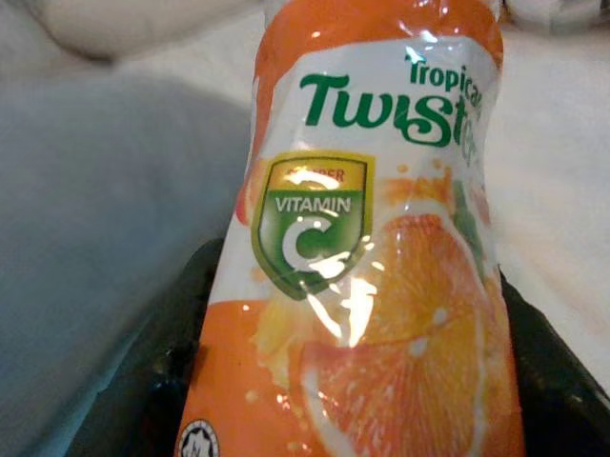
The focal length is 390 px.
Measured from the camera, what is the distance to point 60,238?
0.199 meters

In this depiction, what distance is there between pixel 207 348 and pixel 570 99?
0.350 metres

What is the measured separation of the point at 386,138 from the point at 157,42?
3.417 ft

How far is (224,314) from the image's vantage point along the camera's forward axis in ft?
0.203

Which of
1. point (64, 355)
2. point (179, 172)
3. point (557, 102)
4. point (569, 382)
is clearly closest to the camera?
point (569, 382)

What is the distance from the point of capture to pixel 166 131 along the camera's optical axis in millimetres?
249

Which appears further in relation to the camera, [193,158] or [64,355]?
[193,158]

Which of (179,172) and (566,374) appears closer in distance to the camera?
(566,374)

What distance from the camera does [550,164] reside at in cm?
26.7

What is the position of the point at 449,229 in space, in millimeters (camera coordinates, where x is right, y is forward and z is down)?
(23, 62, 1)

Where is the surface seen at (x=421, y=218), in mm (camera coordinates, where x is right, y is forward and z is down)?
(18, 61, -1)

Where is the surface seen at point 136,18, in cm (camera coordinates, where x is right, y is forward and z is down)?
(-40.2, 90.9, -49.1)

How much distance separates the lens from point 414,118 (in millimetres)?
65

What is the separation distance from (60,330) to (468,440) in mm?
208

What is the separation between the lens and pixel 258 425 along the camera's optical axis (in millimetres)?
54

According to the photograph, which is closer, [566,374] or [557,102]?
[566,374]

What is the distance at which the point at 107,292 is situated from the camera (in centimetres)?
21.2

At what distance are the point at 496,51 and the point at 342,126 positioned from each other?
38 mm

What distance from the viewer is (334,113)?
0.219 feet

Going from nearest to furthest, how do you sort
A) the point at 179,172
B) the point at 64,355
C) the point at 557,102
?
the point at 64,355, the point at 179,172, the point at 557,102

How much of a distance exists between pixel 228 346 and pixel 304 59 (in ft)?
0.171

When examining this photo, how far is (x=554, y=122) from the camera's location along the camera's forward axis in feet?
0.961

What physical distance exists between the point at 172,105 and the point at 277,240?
0.781ft
